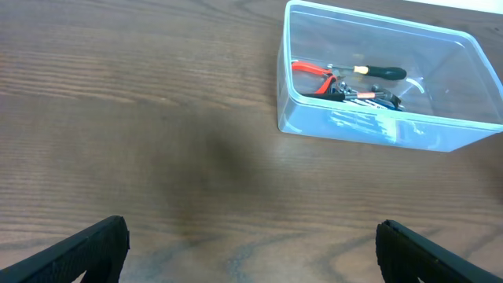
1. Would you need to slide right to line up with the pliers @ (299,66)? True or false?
true
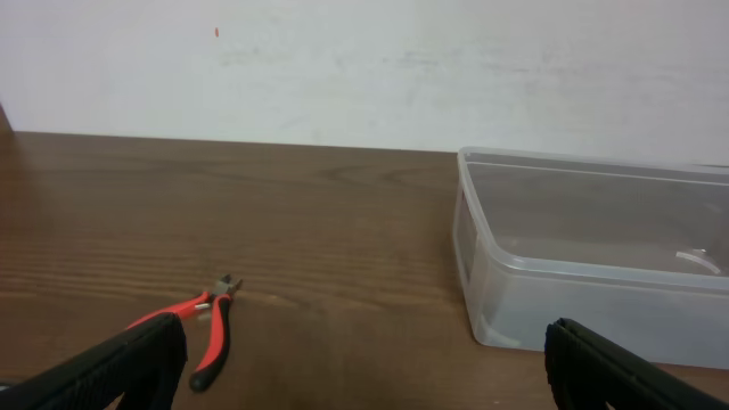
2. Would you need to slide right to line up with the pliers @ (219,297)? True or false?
false
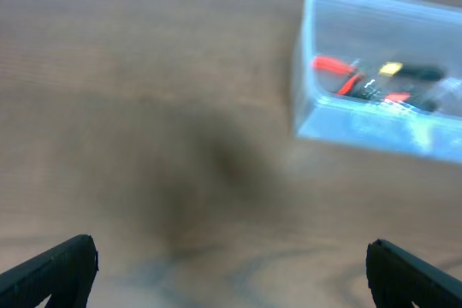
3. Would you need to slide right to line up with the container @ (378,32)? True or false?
true
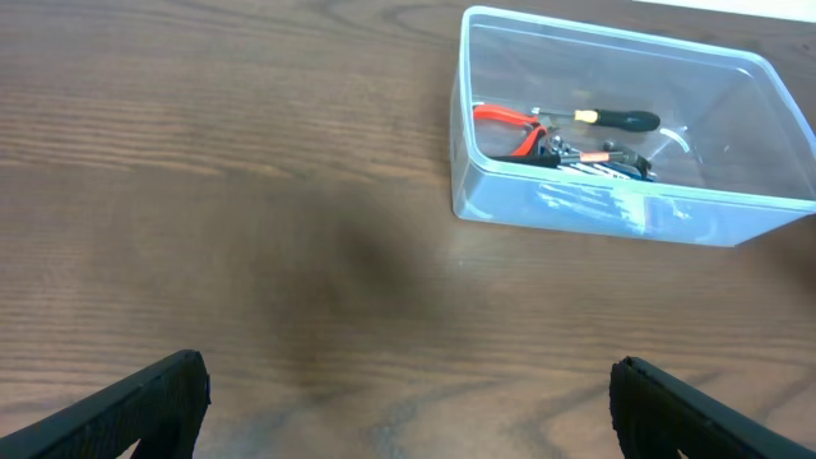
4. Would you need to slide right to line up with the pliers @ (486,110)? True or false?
true
